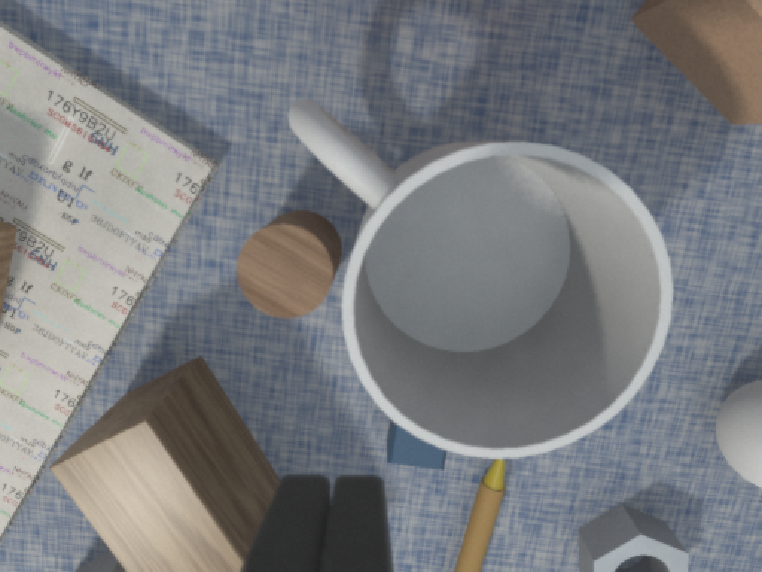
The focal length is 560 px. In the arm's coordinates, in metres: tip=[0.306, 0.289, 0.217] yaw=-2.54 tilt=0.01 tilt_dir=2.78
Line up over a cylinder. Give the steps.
Cylinder: at (290, 264)
Where the gripper would land: (362, 309)
Offset right in the image ≈ -0.022 m
Offset up in the image ≈ 0.027 m
Image right, in the arm's axes = (cos(yaw), sin(yaw)) = (cos(-2.54), sin(-2.54)) = (-0.824, -0.566)
Image up, in the arm's axes = (-sin(yaw), cos(yaw)) = (0.566, -0.824)
Move = offset right · image right + offset up · image up = -0.022 · (-0.824, -0.566) + 0.027 · (0.566, -0.824) = (0.033, -0.010) m
Target = tip + move = (0.306, 0.289) + (0.033, -0.010) = (0.339, 0.279) m
Distance to move = √(0.033² + (-0.010)²) = 0.034 m
Lined up before moving (within 0.02 m)? 0.034 ≥ 0.02, so no
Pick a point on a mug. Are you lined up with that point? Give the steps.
Mug: at (496, 289)
Where the gripper would land: (362, 309)
Offset right in the image ≈ 0.053 m
Offset up in the image ≈ 0.010 m
Image right, in the arm's axes = (cos(yaw), sin(yaw)) = (cos(-2.54), sin(-2.54)) = (-0.824, -0.566)
Image up, in the arm's axes = (-sin(yaw), cos(yaw)) = (0.566, -0.824)
Move = offset right · image right + offset up · image up = 0.053 · (-0.824, -0.566) + 0.010 · (0.566, -0.824) = (-0.038, -0.038) m
Target = tip + move = (0.306, 0.289) + (-0.038, -0.038) = (0.268, 0.251) m
Distance to move = √((-0.038)² + (-0.038)²) = 0.054 m
Lined up (within 0.02 m)? 0.054 ≥ 0.02, so no
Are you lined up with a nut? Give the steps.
Nut: at (630, 539)
Where the gripper would land: (362, 309)
Offset right in the image ≈ 0.110 m
Offset up in the image ≈ -0.090 m
Image right, in the arm's axes = (cos(yaw), sin(yaw)) = (cos(-2.54), sin(-2.54)) = (-0.824, -0.566)
Image up, in the arm's axes = (-sin(yaw), cos(yaw)) = (0.566, -0.824)
Move = offset right · image right + offset up · image up = 0.110 · (-0.824, -0.566) + (-0.090) · (0.566, -0.824) = (-0.142, 0.012) m
Target = tip + move = (0.306, 0.289) + (-0.142, 0.012) = (0.164, 0.301) m
Distance to move = √((-0.142)² + 0.012²) = 0.143 m
Lined up (within 0.02 m)? 0.143 ≥ 0.02, so no
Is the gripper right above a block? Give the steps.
Block: at (171, 475)
Where the gripper would land: (362, 309)
Offset right in the image ≈ -0.061 m
Offset up in the image ≈ -0.041 m
Image right, in the arm's axes = (cos(yaw), sin(yaw)) = (cos(-2.54), sin(-2.54)) = (-0.824, -0.566)
Image up, in the arm's axes = (-sin(yaw), cos(yaw)) = (0.566, -0.824)
Move = offset right · image right + offset up · image up = -0.061 · (-0.824, -0.566) + (-0.041) · (0.566, -0.824) = (0.027, 0.068) m
Target = tip + move = (0.306, 0.289) + (0.027, 0.068) = (0.333, 0.357) m
Distance to move = √(0.027² + 0.068²) = 0.073 m
Lined up (within 0.02 m)? 0.073 ≥ 0.02, so no
